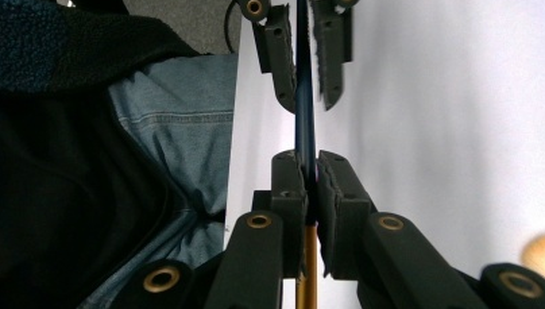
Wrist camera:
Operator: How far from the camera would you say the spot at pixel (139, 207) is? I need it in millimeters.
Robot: ~283 millimeters.
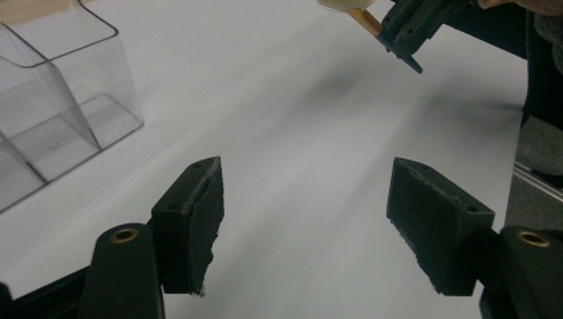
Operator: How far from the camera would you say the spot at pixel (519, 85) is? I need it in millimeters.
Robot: ~386 millimeters.
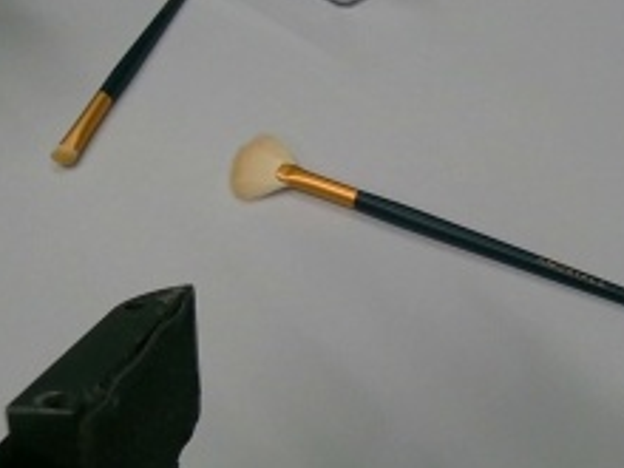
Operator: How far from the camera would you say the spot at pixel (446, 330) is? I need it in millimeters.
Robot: ~200 millimeters.
